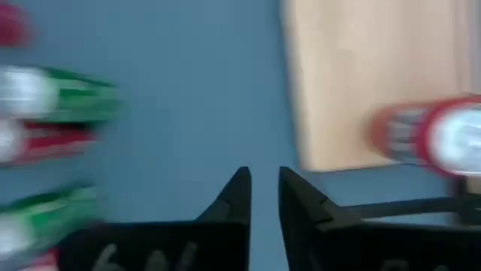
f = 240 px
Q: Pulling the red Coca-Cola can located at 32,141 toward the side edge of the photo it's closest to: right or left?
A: left
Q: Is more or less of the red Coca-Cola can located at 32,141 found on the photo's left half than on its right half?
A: more
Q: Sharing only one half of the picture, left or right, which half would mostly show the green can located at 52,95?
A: left
